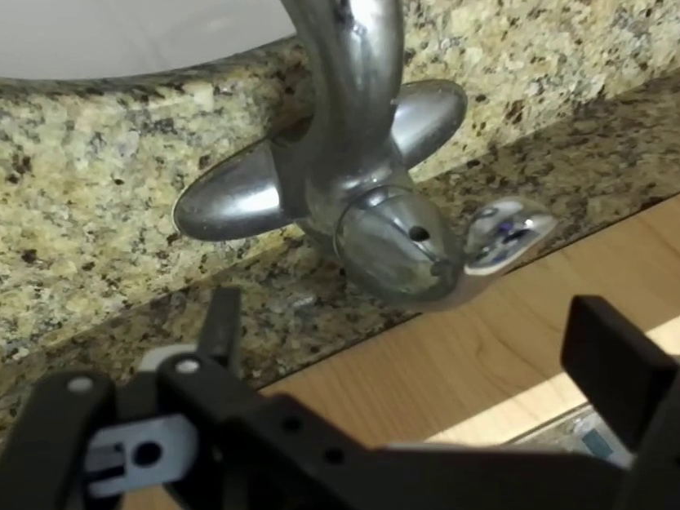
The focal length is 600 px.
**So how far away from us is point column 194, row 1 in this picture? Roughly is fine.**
336 mm.

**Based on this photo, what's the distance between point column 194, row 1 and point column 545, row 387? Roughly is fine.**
274 mm.

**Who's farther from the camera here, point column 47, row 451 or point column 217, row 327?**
Point column 217, row 327.

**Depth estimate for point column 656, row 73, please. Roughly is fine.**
368 mm.

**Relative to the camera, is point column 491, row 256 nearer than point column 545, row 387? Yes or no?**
Yes.

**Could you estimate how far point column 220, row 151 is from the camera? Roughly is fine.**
284 mm.

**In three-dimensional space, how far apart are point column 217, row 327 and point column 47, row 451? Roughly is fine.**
48 mm.

